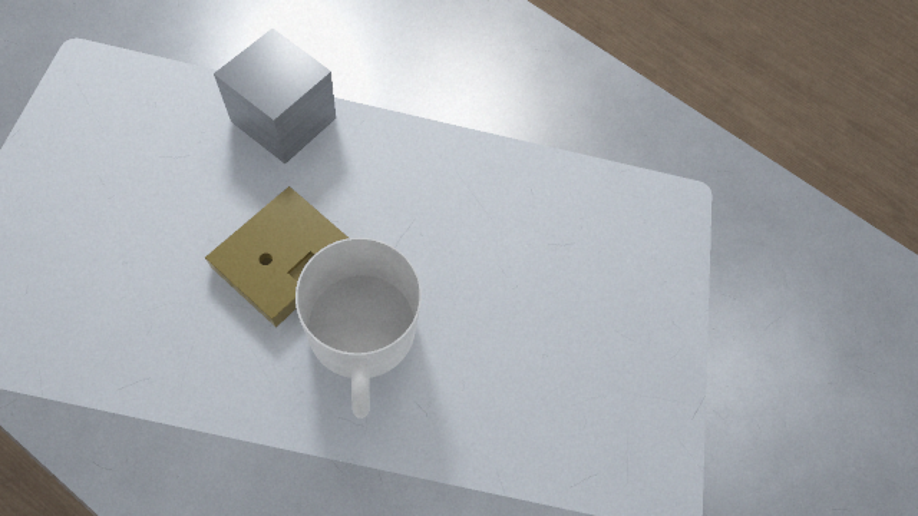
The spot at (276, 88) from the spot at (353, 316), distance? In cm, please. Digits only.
17
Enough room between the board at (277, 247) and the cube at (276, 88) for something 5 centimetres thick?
nope
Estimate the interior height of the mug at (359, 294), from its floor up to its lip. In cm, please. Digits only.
6
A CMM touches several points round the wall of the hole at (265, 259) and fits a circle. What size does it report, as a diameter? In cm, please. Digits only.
1
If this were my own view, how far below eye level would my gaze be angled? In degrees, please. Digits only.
66
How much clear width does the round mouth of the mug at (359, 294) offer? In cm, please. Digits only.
7
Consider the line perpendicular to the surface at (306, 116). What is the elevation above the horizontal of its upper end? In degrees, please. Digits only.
0
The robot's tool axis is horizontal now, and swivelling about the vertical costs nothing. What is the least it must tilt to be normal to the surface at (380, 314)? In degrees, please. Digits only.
90
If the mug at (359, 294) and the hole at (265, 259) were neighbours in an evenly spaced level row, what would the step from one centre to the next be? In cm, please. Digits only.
8
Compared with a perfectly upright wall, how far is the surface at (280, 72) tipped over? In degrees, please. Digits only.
90
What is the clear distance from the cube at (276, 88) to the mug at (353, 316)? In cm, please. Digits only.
10
